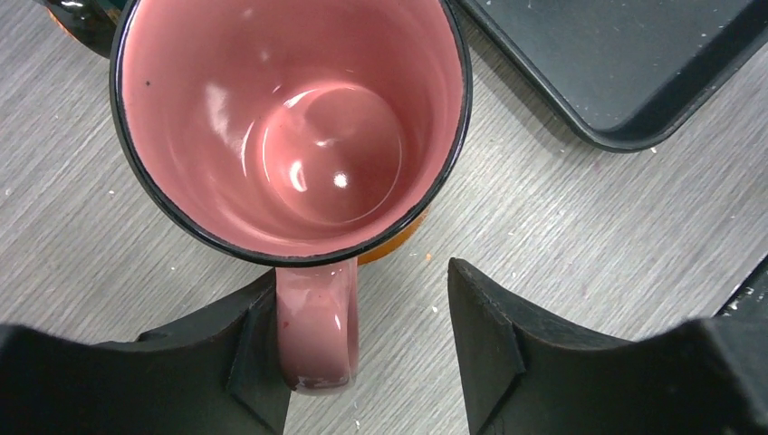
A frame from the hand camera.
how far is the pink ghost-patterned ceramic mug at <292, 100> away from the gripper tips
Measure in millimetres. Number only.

68

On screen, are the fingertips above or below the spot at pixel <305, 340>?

above

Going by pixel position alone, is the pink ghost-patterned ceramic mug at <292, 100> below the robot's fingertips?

no

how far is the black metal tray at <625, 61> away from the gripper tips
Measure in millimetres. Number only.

198

